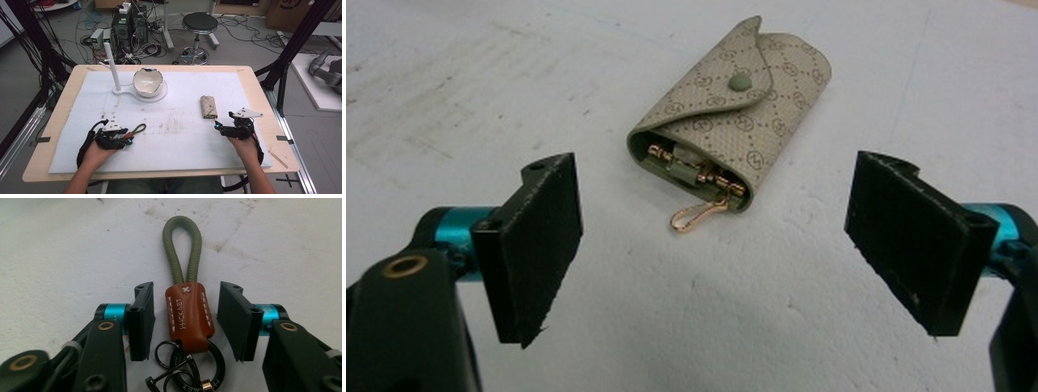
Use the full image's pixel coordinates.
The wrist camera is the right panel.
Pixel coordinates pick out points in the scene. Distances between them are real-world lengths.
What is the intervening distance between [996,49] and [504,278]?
332 millimetres

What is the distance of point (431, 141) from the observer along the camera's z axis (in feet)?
0.606

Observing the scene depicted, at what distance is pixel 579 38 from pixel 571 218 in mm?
179

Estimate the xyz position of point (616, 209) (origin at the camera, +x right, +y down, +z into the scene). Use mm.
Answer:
(-34, 6, 168)

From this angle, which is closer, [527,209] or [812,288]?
[527,209]

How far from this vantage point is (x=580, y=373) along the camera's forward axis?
0.421ft

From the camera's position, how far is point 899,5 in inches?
11.42

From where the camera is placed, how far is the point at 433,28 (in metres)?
0.239

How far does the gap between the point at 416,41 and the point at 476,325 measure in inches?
7.79

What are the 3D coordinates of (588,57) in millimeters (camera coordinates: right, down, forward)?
(-64, -85, 231)

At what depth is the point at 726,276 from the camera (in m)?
0.152

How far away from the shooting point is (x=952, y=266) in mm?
77

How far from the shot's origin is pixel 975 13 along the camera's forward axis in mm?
290

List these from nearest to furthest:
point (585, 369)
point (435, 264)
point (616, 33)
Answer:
1. point (435, 264)
2. point (585, 369)
3. point (616, 33)

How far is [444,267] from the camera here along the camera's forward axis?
0.212 ft

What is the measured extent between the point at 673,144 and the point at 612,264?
6.1 cm

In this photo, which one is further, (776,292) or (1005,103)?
(1005,103)

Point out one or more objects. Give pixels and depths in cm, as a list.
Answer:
- key pouch (733,119): 16.7 cm
